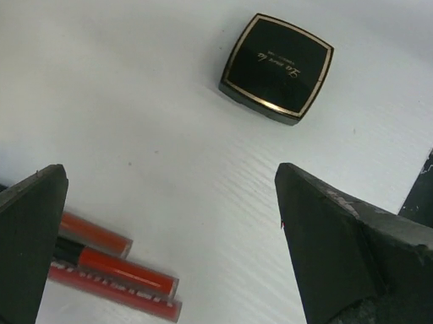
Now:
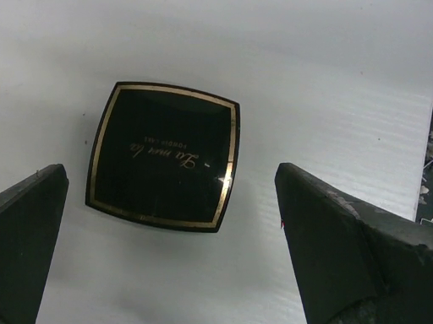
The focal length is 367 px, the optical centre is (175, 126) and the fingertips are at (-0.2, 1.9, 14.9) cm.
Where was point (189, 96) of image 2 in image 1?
[303, 35]
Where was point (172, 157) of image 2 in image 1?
[283, 67]
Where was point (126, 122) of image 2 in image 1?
[258, 39]
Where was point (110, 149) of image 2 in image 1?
[244, 52]
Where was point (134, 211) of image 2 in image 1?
[250, 92]
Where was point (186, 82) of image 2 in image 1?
[303, 25]
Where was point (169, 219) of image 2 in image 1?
[271, 104]
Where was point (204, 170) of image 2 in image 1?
[301, 80]
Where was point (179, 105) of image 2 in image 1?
[295, 38]
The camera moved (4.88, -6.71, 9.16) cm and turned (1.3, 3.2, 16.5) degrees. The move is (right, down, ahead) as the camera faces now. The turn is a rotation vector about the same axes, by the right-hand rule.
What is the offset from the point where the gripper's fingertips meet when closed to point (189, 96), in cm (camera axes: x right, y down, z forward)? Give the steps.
Match in image 1: (303, 35)
Lens distortion: small
Corrected for the turn = (303, 35) rotated by (-1.3, -3.2, -16.5) degrees = (251, 16)
Disparity in y = 16 - 96 = -80 px
Pixels from centre = 16 - 126 = -110 px
Depth = (focal length · move down - pixels from centre · move ahead) / disparity = (367 · (-6.71) - (-110) · 9.16) / (-80) = (-2462.57 - (-1007.6)) / (-80) = -1454.97 / (-80) = 18.2 cm
Right of the camera = (x - centre x) · depth / focal length = (189 - 175) · 18.2 / 367 = 0.7 cm
Down from the camera = (y - centre y) · depth / focal length = (96 - 126) · 18.2 / 367 = -1.5 cm
From the fingertips = (right, down, depth) - fingertips = (0.7, -1.5, 18.2) - (-0.2, 1.9, 14.9) = (0.9, -3.4, 3.3) cm
If I closed now, would that point be between the fingertips? no
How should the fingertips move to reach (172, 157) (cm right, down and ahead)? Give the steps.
Match in image 1: (283, 67)
Lens distortion: small
Corrected for the turn = (283, 67) rotated by (-1.3, -3.2, -16.5) degrees = (241, 51)
Disparity in y = 51 - 157 = -106 px
Pixels from centre = 51 - 126 = -75 px
Depth = (focal length · move down - pixels from centre · move ahead) / disparity = (367 · (-6.71) - (-75) · 9.16) / (-106) = (-2462.57 - (-687)) / (-106) = -1775.57 / (-106) = 16.8 cm
Right of the camera = (x - centre x) · depth / focal length = (172 - 175) · 16.8 / 367 = -0.1 cm
Down from the camera = (y - centre y) · depth / focal length = (157 - 126) · 16.8 / 367 = 1.4 cm
From the fingertips = (right, down, depth) - fingertips = (-0.1, 1.4, 16.8) - (-0.2, 1.9, 14.9) = (0.1, -0.5, 1.9) cm
If I closed now, would that point be between the fingertips? maybe
